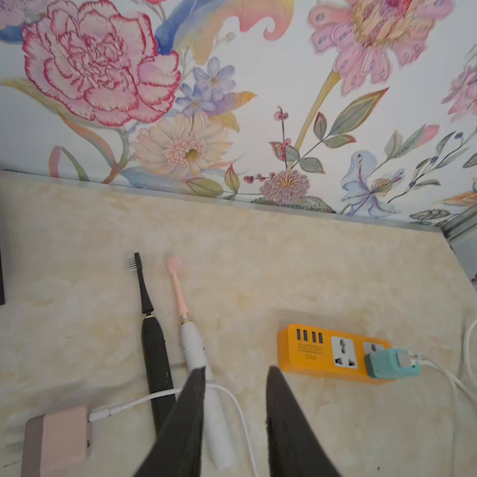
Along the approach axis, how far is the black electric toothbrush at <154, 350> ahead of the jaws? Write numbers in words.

Fourteen centimetres.

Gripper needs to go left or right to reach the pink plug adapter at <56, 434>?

Left.

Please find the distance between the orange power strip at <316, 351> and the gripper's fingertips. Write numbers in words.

Twenty-seven centimetres.

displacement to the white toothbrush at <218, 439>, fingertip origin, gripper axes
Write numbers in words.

Left by two centimetres, down by twenty centimetres, forward by nine centimetres.

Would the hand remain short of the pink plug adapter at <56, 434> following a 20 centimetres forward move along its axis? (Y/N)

N.

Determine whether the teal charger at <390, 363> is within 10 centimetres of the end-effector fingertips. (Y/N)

N.

